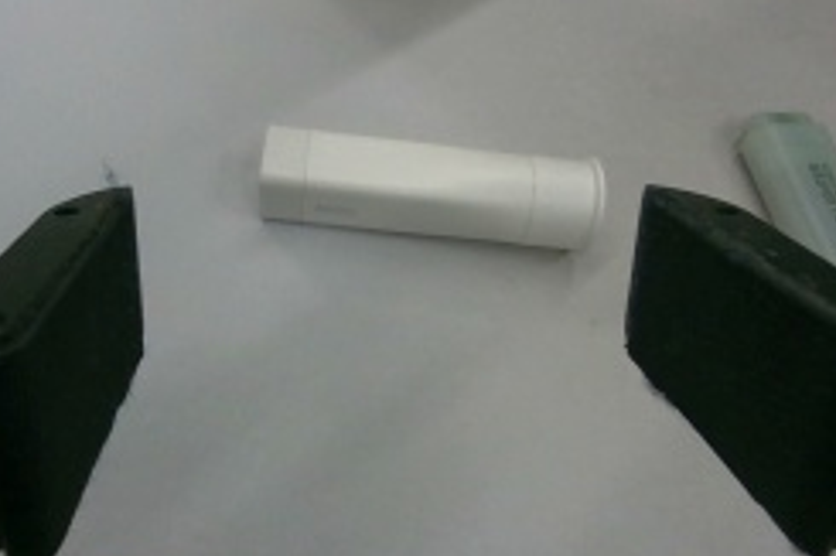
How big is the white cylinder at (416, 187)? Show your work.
Actual size ≈ 8.9 cm
Endpoints: (260, 171), (603, 207)
Size in the image = sqrt((603 - 260)^2 + (207 - 171)^2) = 345 px
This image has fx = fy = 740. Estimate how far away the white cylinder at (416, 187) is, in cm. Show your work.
Distance = focal length * actual size / size in the image = 740 * 8.9 / 345 = 19.1 cm
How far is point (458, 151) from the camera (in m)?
0.20
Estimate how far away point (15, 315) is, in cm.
7.1
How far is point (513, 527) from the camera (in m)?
0.17
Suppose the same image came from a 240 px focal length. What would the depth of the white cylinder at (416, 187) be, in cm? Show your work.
Distance = focal length * actual size / size in the image = 240 * 8.9 / 345 = 6.2 cm
